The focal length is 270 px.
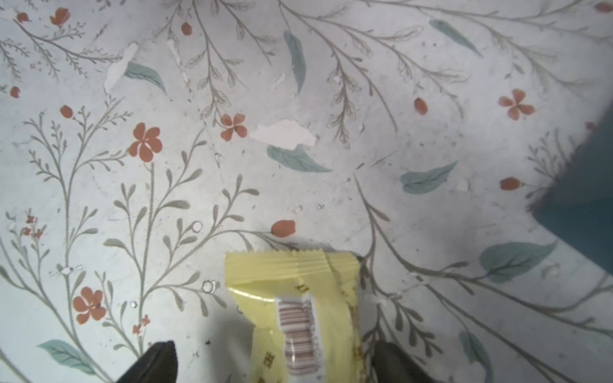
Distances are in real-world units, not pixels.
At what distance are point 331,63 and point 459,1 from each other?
0.074m

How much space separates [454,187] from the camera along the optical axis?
0.431 feet

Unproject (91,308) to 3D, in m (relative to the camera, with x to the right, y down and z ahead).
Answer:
(-0.101, 0.051, 0.112)

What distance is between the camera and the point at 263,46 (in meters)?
0.147

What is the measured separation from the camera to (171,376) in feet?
0.303

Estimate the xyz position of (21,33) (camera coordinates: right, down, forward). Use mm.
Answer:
(-173, -90, 147)

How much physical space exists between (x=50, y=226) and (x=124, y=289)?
0.170 feet

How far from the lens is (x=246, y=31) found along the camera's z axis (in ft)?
0.489

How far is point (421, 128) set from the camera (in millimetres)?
138

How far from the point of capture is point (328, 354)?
0.275 feet

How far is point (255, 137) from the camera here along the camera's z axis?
0.135m

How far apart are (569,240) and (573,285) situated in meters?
0.017

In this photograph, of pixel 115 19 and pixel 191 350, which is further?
pixel 115 19

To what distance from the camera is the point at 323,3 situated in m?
0.154

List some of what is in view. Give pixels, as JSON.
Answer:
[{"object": "yellow cookie packet", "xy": [292, 287]}]

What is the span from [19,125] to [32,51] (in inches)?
1.76

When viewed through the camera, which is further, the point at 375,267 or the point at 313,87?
the point at 313,87
